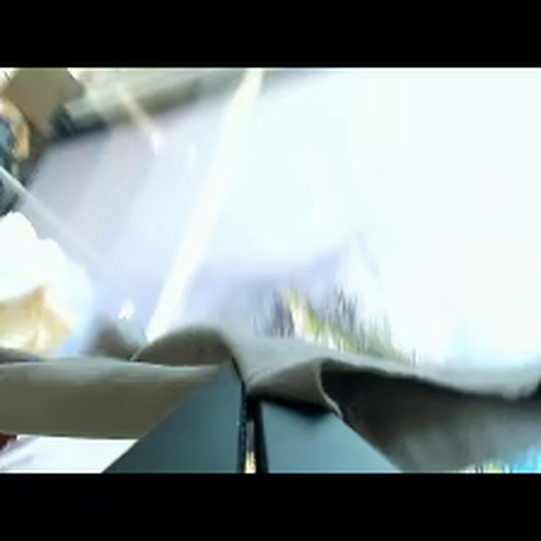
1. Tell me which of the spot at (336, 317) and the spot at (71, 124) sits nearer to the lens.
the spot at (336, 317)
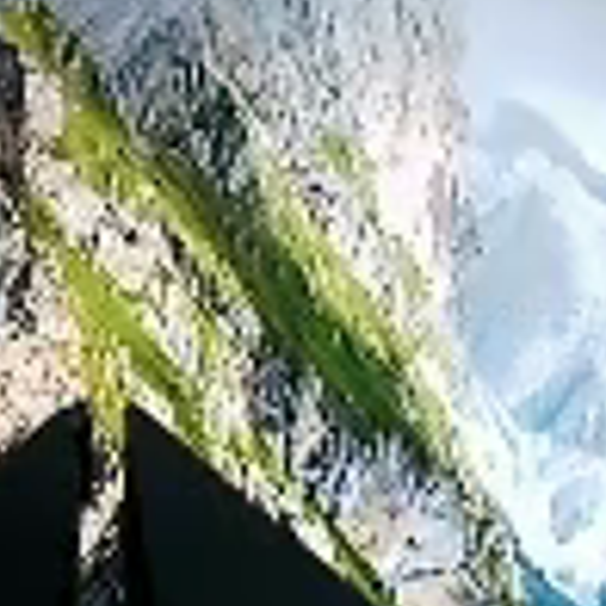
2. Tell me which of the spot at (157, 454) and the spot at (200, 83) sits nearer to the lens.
the spot at (157, 454)
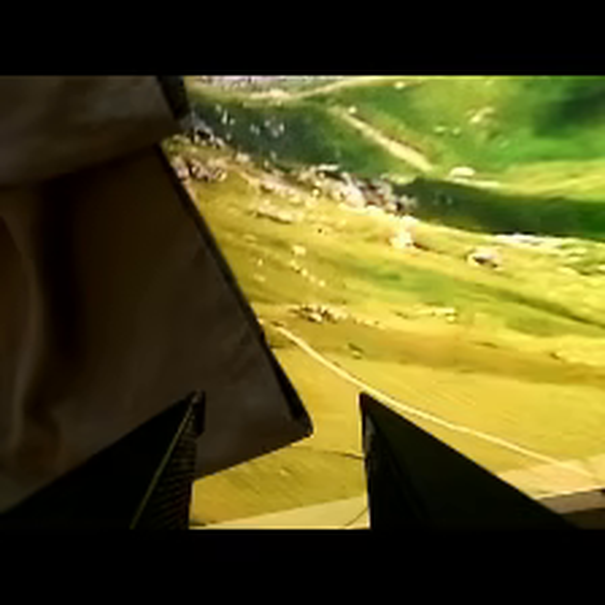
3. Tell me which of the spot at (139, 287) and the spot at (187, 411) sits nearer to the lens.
the spot at (187, 411)
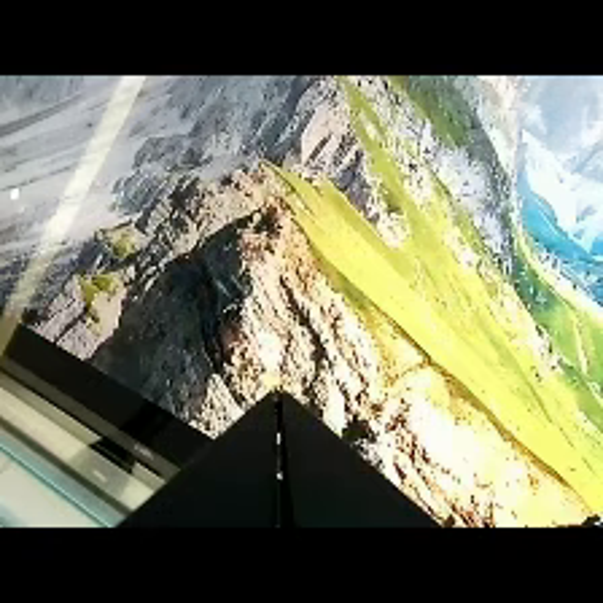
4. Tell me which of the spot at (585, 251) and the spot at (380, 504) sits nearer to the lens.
the spot at (380, 504)
